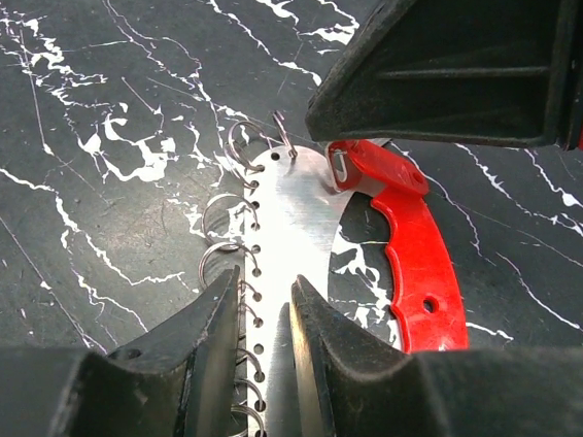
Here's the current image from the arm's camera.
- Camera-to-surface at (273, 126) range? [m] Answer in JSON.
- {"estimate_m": 0.196}
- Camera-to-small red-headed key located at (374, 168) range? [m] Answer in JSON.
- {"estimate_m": 0.174}
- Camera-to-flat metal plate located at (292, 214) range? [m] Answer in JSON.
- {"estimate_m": 0.176}
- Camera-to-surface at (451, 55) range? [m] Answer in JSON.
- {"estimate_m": 0.123}
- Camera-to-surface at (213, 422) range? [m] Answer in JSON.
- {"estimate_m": 0.081}
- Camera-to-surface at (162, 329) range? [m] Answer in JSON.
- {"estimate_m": 0.089}
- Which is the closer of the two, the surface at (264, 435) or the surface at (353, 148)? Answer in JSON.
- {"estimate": "surface at (264, 435)"}
